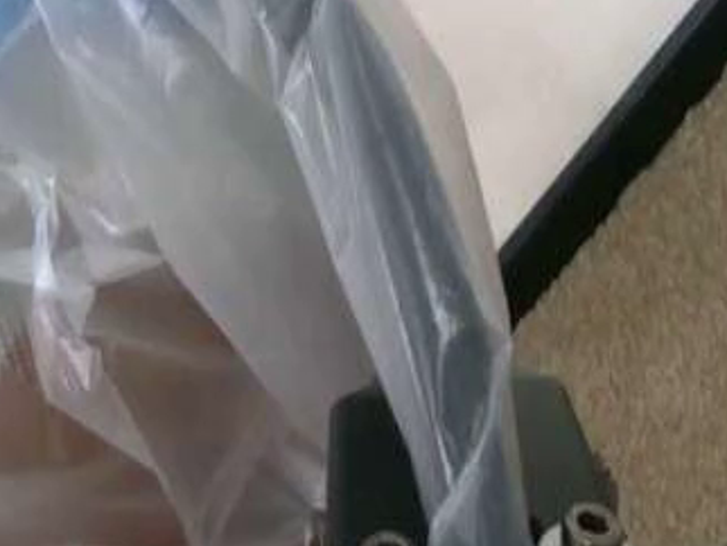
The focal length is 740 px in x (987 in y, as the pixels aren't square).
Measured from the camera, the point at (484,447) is 0.093 m away.
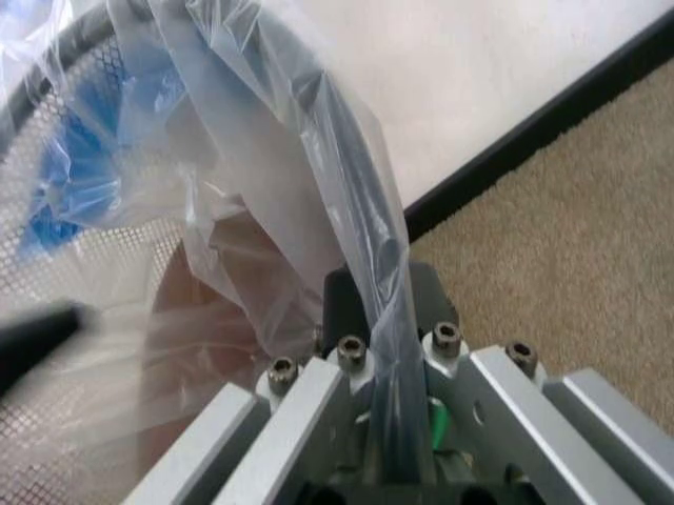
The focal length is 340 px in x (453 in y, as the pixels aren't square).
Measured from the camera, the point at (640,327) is 0.335 m away.
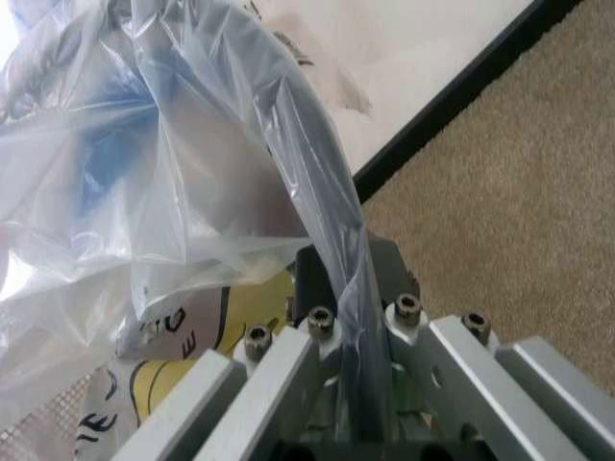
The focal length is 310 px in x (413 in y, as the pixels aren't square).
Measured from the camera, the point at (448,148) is 0.492 m away.
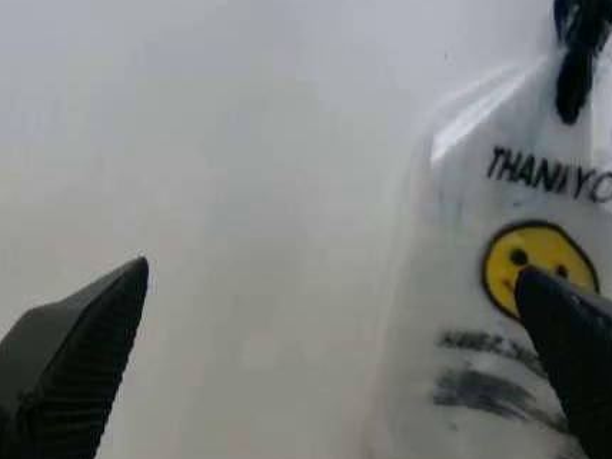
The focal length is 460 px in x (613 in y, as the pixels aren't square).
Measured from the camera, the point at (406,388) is 0.514 m away.
